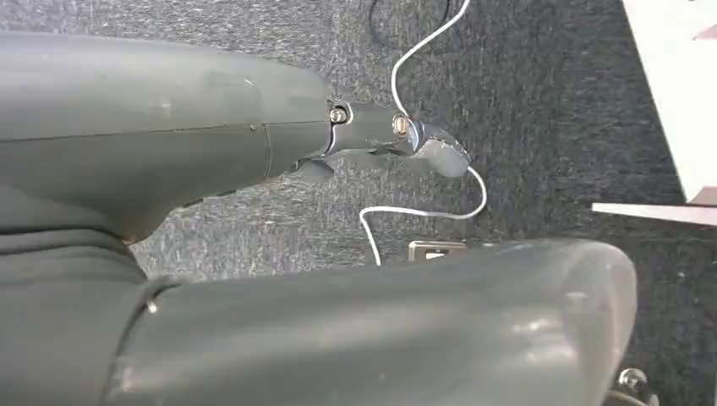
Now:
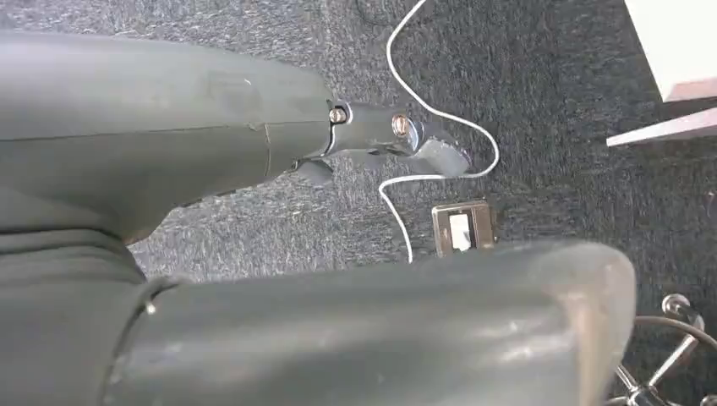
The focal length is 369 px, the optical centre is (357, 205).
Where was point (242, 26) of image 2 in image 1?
[246, 21]
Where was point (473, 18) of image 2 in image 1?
[483, 59]
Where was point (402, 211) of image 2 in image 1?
[380, 240]
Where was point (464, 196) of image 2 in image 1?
[444, 236]
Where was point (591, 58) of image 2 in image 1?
[590, 121]
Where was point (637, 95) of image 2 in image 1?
[628, 165]
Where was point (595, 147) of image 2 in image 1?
[581, 209]
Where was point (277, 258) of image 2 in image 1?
[241, 266]
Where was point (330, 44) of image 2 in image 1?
[335, 56]
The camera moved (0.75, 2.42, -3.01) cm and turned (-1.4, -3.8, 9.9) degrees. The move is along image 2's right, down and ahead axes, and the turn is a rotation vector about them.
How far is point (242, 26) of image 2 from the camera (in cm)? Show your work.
Same point in image 1: (246, 21)
Lens distortion: small
Corrected for the turn = (246, 21) rotated by (1.4, 3.8, -9.9) degrees = (241, 33)
Disparity in y = 33 - 26 = 7 px, too small to triangulate
Depth by eye ≈ 69.8 cm
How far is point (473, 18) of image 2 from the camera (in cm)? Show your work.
Same point in image 1: (483, 59)
Lens distortion: small
Corrected for the turn = (483, 59) rotated by (1.4, 3.8, -9.9) degrees = (483, 23)
Disparity in x = 483 - 473 = 10 px
Pixels from centre = 483 - 357 = 126 px
Depth = (focal length × move right - pixels from centre × move ahead) / disparity = (369 × 0.75 - 126 × (-3.01)) / 10 = (276.75 - (-379.26)) / 10 = 656.01 / 10 = 65.6 cm
